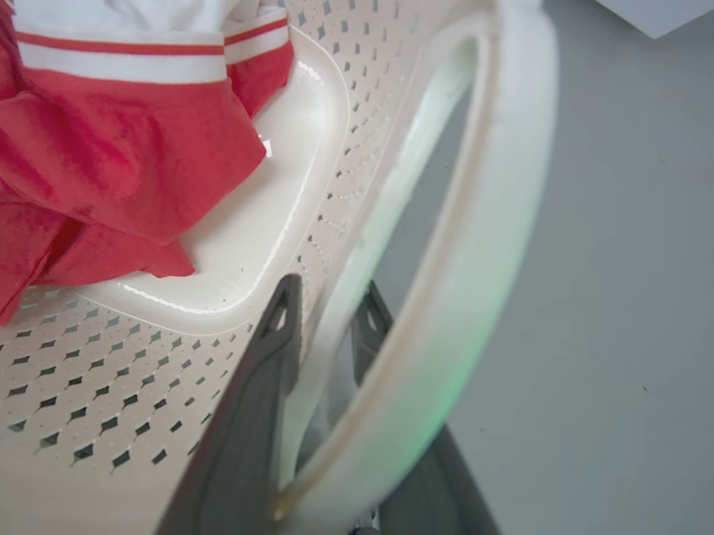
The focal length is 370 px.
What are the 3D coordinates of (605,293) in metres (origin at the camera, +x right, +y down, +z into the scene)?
(0.265, 0.028, 0.418)

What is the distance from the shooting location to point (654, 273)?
425 mm

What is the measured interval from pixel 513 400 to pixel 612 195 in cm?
24.4

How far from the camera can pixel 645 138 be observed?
415 mm

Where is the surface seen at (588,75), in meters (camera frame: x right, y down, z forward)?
(0.243, -0.203, 0.404)

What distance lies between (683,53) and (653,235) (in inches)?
7.87

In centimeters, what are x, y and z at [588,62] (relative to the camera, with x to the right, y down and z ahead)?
(24.3, -21.7, 40.2)

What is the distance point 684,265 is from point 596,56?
247mm

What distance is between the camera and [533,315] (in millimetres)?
408

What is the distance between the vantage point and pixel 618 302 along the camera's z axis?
0.42 m

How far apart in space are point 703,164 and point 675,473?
0.35m

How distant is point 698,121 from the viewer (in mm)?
420

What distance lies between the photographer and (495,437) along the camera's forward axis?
406 millimetres

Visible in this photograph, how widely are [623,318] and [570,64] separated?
0.28m

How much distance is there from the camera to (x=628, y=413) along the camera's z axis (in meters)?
0.42

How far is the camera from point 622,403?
1.385 ft

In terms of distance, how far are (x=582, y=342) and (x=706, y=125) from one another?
275 mm

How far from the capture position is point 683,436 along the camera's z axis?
16.98 inches
